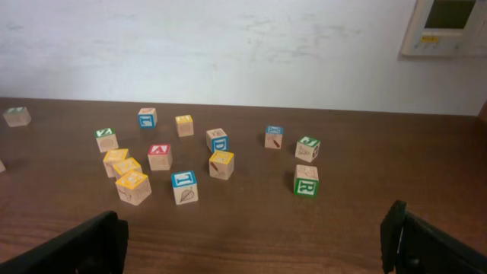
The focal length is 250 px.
if the hand moves 10 centimeters straight ahead, does it still fall short of the cube near (183, 179)

yep

How far does the cube near (183, 179) sit to either side of the jaws? Tell me briefly.

Maybe 7.8 centimeters to the left.

